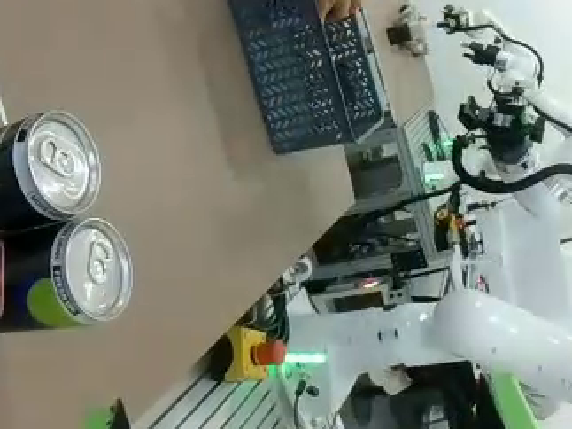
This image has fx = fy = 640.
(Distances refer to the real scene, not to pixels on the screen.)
How much distance lies between the spot at pixel (516, 421) and the spot at pixel (4, 410), point to point? Roughly is fine. Say it as you would aloud.
sixteen inches
Quick one: depth of the spot at pixel (436, 119)? Roughly is fine. Say it as you would aloud.
one hundred twenty-nine inches
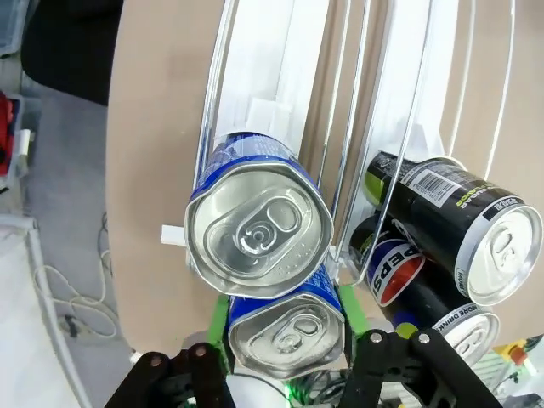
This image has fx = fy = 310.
How much distance lies between the spot at pixel (254, 297) and the spot at pixel (92, 294), point to point? Roughly is fine. Say it as you would aloud.
sixty inches
Quick one: depth of the spot at pixel (92, 294)? Roughly is fine. Say it as you would aloud.
fifty-one inches
